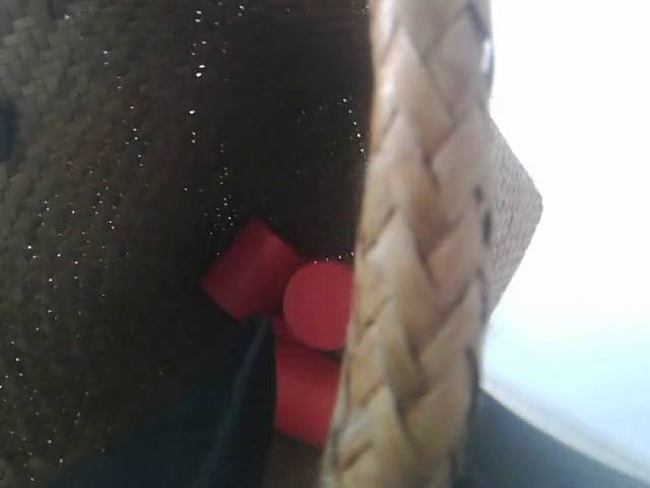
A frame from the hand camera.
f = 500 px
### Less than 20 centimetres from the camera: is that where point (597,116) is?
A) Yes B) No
B)

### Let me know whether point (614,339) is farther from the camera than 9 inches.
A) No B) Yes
B)

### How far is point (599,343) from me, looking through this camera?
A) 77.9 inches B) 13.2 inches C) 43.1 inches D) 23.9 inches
B)

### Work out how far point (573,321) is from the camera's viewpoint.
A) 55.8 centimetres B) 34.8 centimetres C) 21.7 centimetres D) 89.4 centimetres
B)

